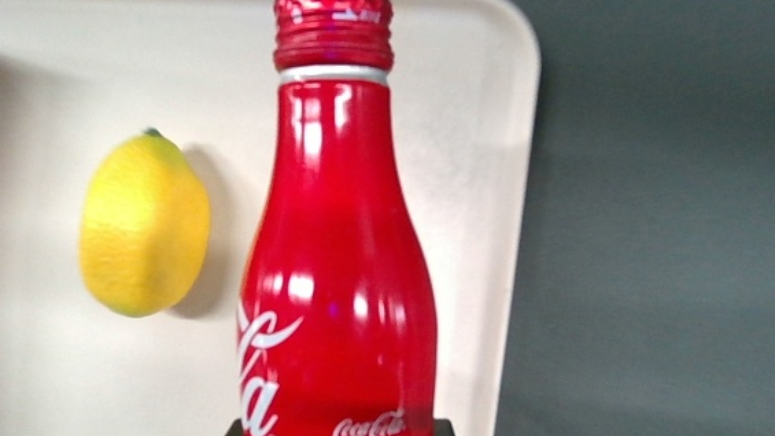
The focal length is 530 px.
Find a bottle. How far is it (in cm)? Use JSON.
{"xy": [336, 310], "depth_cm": 10.6}
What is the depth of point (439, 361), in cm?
26.4
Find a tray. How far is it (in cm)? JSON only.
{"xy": [74, 394], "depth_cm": 29.2}
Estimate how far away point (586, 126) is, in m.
0.249
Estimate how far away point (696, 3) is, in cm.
23.9
